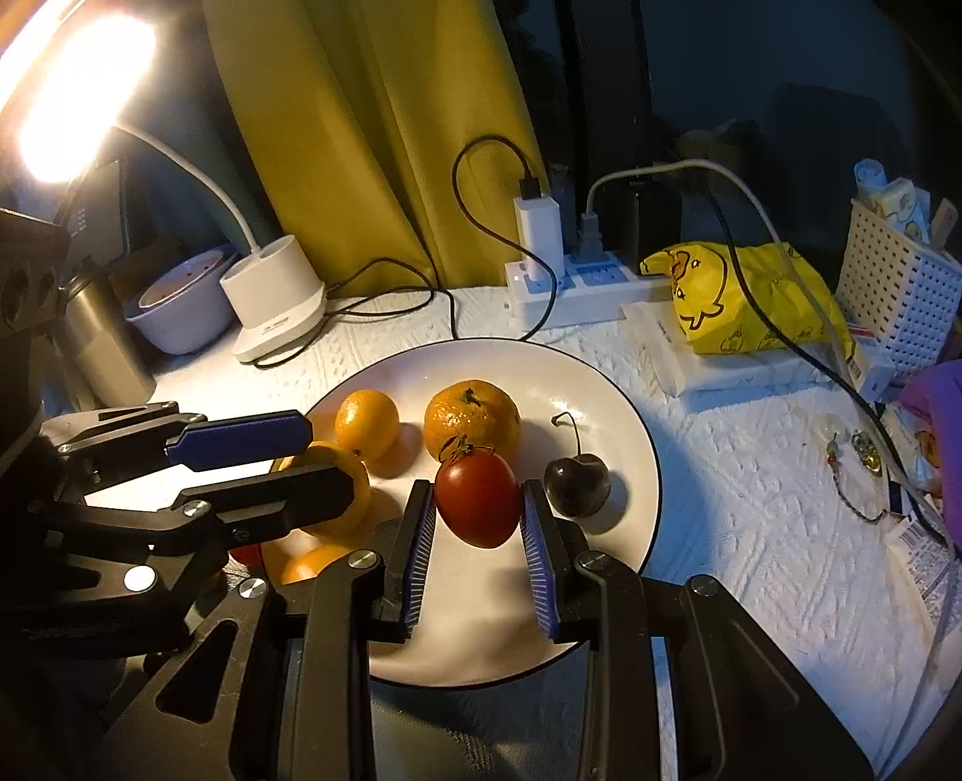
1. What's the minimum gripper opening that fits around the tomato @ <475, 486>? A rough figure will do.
31 mm
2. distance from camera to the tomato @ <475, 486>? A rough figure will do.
108 mm
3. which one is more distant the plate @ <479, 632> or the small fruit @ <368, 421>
the small fruit
